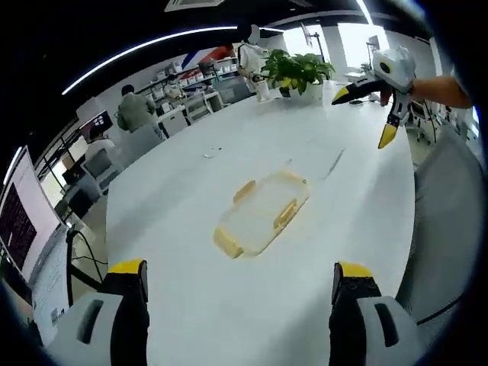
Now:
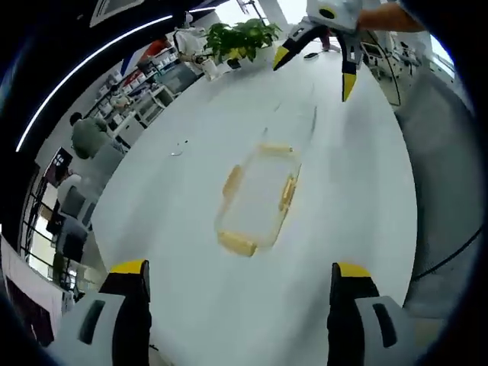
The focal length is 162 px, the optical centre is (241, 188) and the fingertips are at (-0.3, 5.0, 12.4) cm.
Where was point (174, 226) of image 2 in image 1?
[181, 216]
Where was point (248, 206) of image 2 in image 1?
[250, 217]
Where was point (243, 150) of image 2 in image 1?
[264, 171]
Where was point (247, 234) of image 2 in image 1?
[240, 239]
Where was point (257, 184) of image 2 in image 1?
[264, 201]
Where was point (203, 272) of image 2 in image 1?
[190, 260]
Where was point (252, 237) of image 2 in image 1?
[242, 243]
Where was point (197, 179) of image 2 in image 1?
[217, 183]
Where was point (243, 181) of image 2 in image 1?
[254, 195]
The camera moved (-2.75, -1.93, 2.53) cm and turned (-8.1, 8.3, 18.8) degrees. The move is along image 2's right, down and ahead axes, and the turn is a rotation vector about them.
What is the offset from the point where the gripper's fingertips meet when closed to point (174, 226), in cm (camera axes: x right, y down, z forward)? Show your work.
In image 1: (181, 216)
Lens distortion: too large to triangulate
Depth ≈ 31.5 cm
Right of the camera ≈ -14.3 cm
Down from the camera ≈ 8.0 cm
Offset = (right, down, depth) - fingertips = (-14.3, 8.0, 31.5) - (-0.3, 5.0, 12.4) = (-14.0, 3.0, 19.1) cm
Between the fingers? no
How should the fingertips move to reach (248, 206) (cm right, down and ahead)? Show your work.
In image 1: (250, 217)
Lens distortion: small
With the camera's turn undone = (250, 217) rotated by (8.1, -8.3, -18.8) degrees = (232, 194)
Disparity in x = 232 - 248 = -16 px
Pixels from centre = 232 - 241 = -9 px
Depth = (focal length * move right - pixels from centre * move ahead) / disparity = (162 * (-2.75) - (-9) * 2.53) / (-16) = (-445.5 - (-22.77)) / (-16) = -422.73 / (-16) = 26.4 cm
Right of the camera = (x - centre x) * depth / focal length = (248 - 241) * 26.4 / 162 = 1.1 cm
Down from the camera = (y - centre y) * depth / focal length = (206 - 188) * 26.4 / 162 = 2.9 cm
Offset = (right, down, depth) - fingertips = (1.1, 2.9, 26.4) - (-0.3, 5.0, 12.4) = (1.4, -2.1, 14.0) cm
Between the fingers? no
